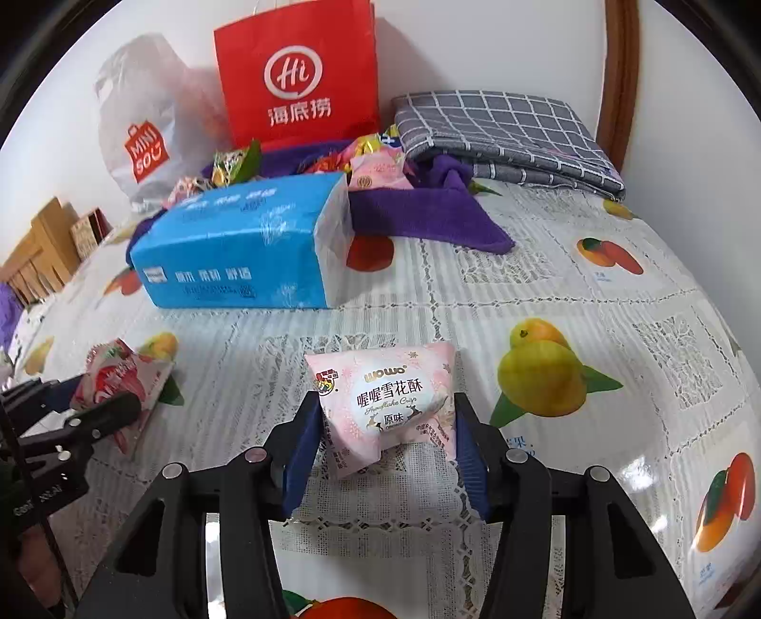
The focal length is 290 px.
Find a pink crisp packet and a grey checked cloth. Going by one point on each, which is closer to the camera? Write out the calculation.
Pink crisp packet: pixel (381, 398), depth ≈ 10.3 cm
Grey checked cloth: pixel (513, 138), depth ≈ 31.3 cm
Depths: 10.3 < 31.3
Closer to the camera: pink crisp packet
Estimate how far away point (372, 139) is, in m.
0.255
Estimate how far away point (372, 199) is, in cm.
20.9
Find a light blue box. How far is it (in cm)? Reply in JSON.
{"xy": [260, 244], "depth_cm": 14.3}
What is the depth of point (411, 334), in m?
0.159
